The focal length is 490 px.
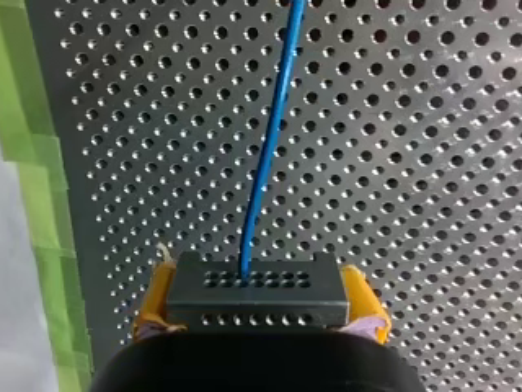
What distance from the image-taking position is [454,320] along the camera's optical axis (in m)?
0.408

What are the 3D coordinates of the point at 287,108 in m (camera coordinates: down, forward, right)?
(-0.060, 0.340, 0.018)

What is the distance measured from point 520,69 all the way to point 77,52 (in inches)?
11.40

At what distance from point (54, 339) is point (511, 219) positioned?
428mm

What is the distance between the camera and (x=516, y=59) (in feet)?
1.004

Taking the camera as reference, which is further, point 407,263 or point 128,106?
point 407,263

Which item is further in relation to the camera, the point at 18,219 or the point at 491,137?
the point at 18,219

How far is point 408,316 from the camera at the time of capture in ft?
1.345

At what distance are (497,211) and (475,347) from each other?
131 millimetres

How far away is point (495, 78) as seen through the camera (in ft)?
1.027

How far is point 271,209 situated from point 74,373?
11.72 inches

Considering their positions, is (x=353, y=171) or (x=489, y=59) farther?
(x=353, y=171)

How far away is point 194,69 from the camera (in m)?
0.337

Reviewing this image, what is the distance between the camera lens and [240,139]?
357mm

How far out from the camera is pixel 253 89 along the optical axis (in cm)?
33.7

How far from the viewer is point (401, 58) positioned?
315mm

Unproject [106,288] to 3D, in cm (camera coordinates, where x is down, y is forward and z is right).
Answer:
(8.4, 44.5, -14.1)
